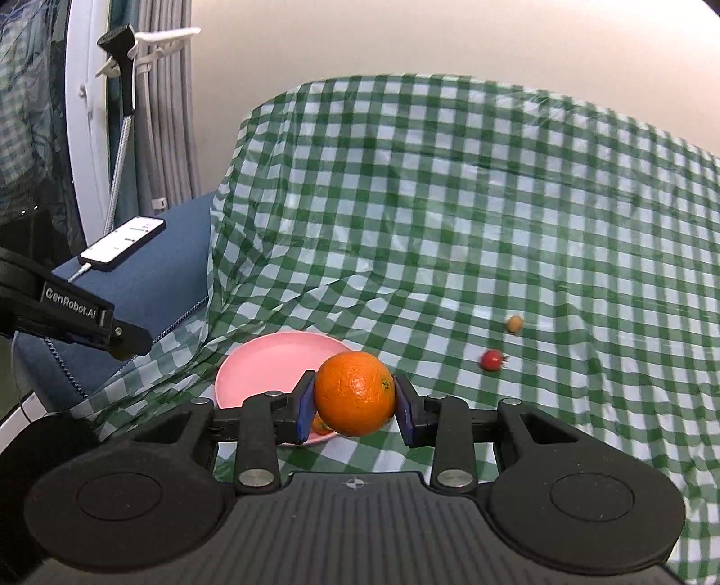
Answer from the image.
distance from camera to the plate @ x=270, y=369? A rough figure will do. 44 cm
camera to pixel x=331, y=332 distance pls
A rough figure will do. 53 cm
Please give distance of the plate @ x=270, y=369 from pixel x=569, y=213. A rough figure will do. 63 cm
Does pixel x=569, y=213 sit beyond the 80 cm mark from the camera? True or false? false
